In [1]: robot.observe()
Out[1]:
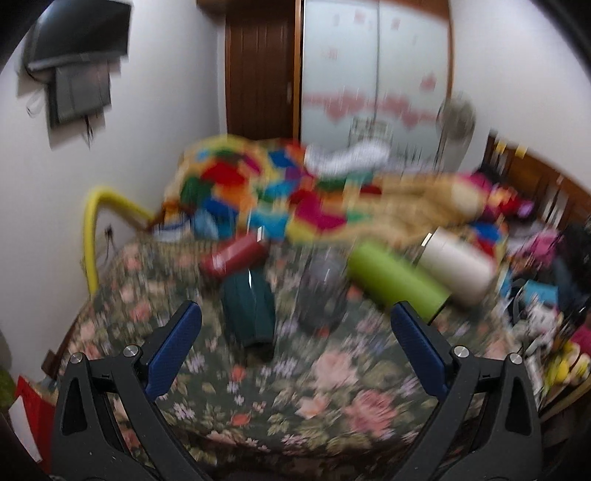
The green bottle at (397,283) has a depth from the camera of 28.7 centimeters.
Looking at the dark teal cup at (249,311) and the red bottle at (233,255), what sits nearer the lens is the dark teal cup.
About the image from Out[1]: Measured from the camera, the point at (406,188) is 72.3 centimeters away.
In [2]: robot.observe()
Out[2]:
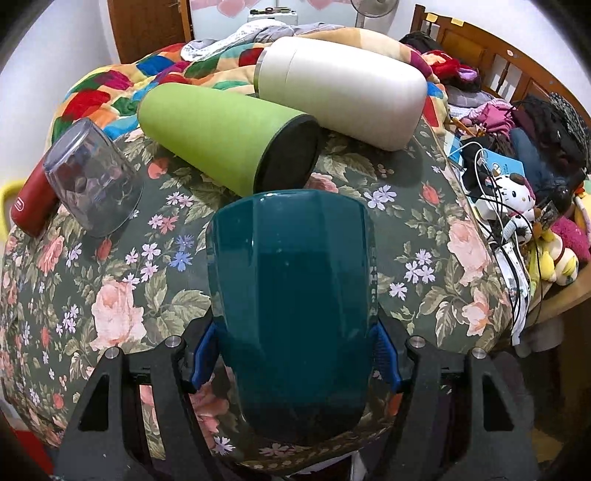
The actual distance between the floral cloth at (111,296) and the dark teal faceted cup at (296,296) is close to 14.1 centimeters.
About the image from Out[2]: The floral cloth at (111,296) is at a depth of 11.9 centimeters.
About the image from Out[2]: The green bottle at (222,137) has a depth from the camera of 11.4 centimeters.
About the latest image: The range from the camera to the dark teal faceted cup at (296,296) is 7.4 centimeters.
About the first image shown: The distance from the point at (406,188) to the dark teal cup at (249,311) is 69.8 centimeters.
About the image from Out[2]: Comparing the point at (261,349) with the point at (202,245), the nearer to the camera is the point at (261,349).
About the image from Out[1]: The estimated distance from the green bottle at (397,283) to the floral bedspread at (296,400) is 20.1 centimeters.
